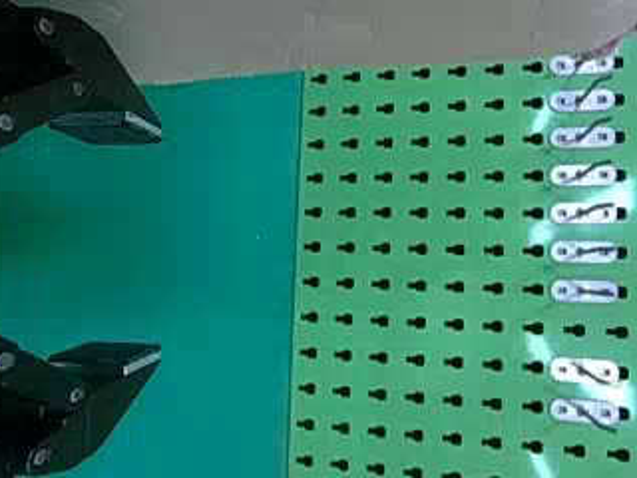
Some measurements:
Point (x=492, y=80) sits 599mm from the camera.
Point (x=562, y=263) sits 554mm from the camera.
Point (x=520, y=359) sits 558mm from the camera.
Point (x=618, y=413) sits 520mm from the camera.
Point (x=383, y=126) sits 635mm from the camera.
